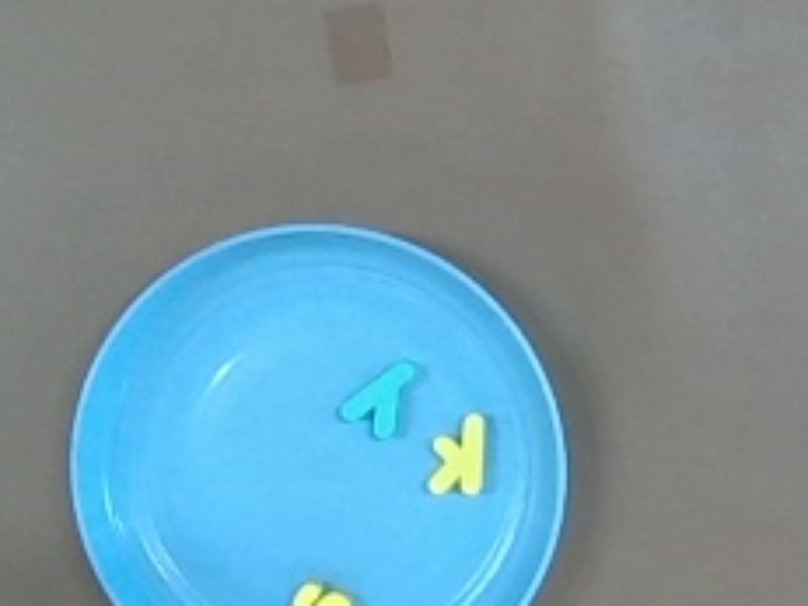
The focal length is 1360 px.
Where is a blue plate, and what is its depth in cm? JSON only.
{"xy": [257, 467], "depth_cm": 56.1}
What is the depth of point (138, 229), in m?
0.552
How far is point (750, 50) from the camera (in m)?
0.547
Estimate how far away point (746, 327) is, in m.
0.561
